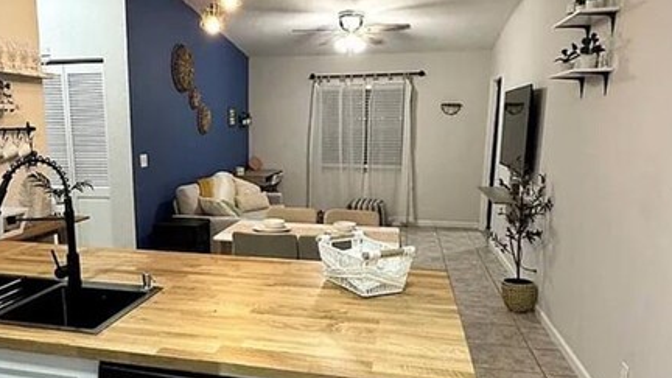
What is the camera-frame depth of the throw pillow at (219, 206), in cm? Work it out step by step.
Opposite edges: (199, 205), (239, 212)
Actual size parallel to the image plane ~ 39.5 cm
Size in pixels = sqrt((239 - 199)**2 + (212 - 205)**2) = 41 px
Focal length ~ 570 px
Depth = focal length * actual size / size in pixels = 570 * 39.5 / 41 = 549.1 cm
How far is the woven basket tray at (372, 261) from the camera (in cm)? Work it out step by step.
Opposite edges: (318, 243), (410, 271)
Actual size parallel to the image plane ~ 31.4 cm
Size in pixels = sqrt((410 - 318)**2 + (271 - 243)**2) = 96 px
Depth = focal length * actual size / size in pixels = 570 * 31.4 / 96 = 186.4 cm
